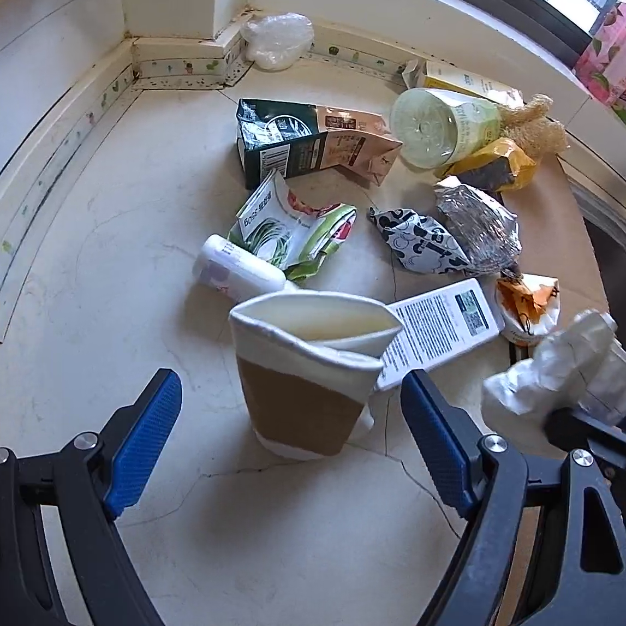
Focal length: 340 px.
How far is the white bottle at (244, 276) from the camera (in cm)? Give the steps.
True size ≈ 2.4 cm
Endpoints: (232, 299), (255, 257)
Apparent size = √((255 - 232)² + (299 - 257)²) = 48 px
Depth = focal length · true size / apparent size = 340 · 2.4 / 48 = 17.0 cm
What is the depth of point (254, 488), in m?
0.142
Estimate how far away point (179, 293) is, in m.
0.178
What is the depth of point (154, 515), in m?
0.127
